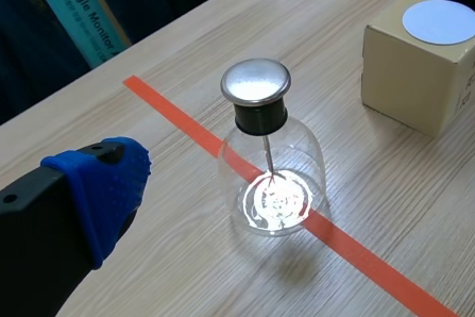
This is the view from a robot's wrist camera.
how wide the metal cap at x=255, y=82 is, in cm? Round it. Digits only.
5
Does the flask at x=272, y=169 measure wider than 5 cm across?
Yes
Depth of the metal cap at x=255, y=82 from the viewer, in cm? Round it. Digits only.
29
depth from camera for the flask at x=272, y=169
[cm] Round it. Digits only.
33
